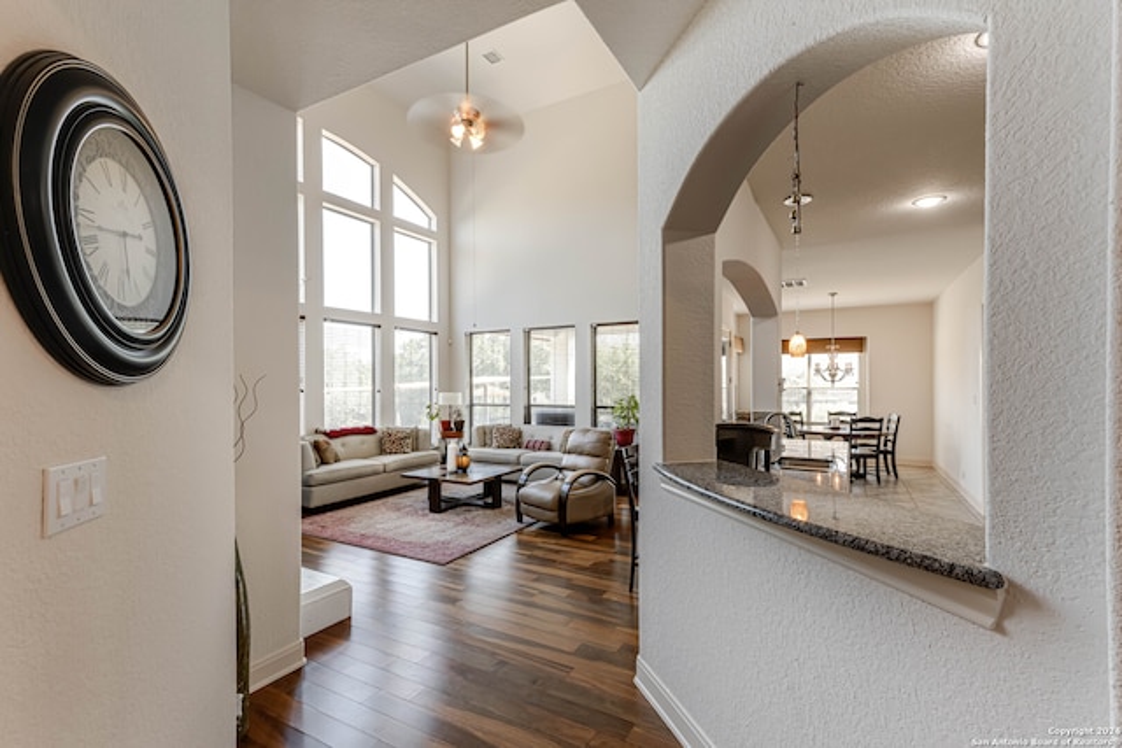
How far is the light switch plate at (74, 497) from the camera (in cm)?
94.3
